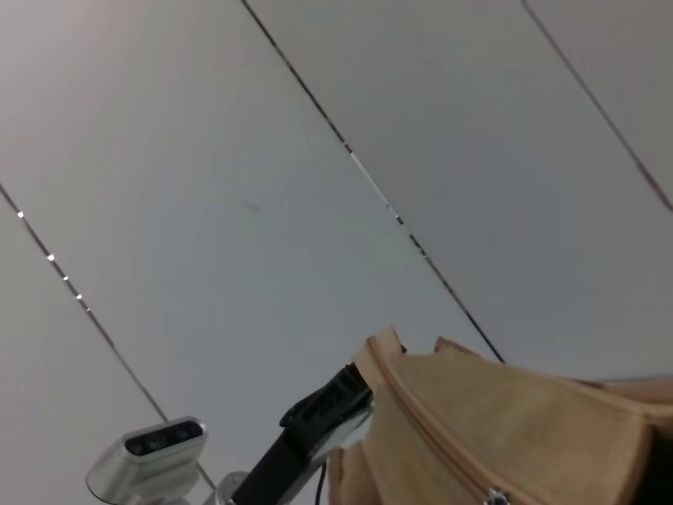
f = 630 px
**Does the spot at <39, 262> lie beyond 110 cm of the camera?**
Nope

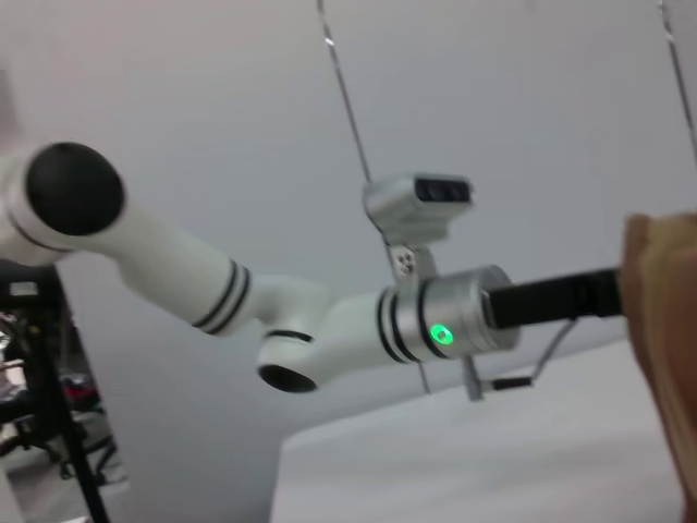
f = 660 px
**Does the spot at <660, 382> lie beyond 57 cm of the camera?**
Nope

